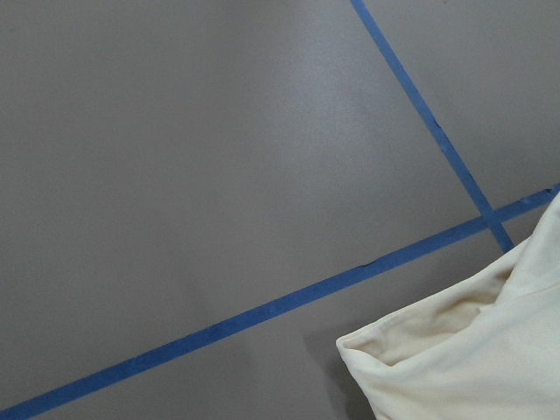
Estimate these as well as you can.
- What's the as-the-crow-flies distance from the surface at (3,68) to the surface at (325,276)?
Options: 29 cm | 62 cm
- 29 cm
- What's the as-the-crow-flies distance from the surface at (383,157) to the surface at (224,52)?
Options: 30 cm | 15 cm | 118 cm | 60 cm
- 15 cm
- What's the as-the-crow-flies distance from the surface at (10,307) to the surface at (502,94)?
Options: 39 cm | 27 cm
- 39 cm
- Verify: the surface at (10,307) has smaller depth from the camera than the surface at (224,52).
Options: No | Yes
- Yes
- please estimate depth for the surface at (383,157)
Options: 19 cm | 12 cm | 8 cm | 30 cm
- 30 cm
- At what distance from the camera does the surface at (325,276) appear?
Options: 27 cm | 43 cm
- 27 cm
